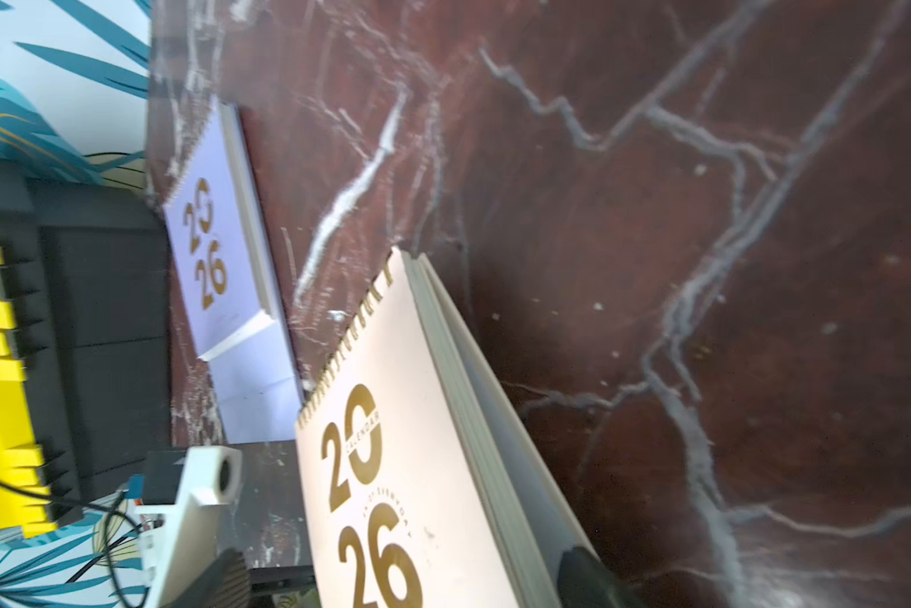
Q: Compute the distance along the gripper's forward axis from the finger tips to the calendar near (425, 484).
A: Approximately 1.1 in.
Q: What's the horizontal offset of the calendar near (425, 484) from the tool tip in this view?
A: It's 0.3 in right.
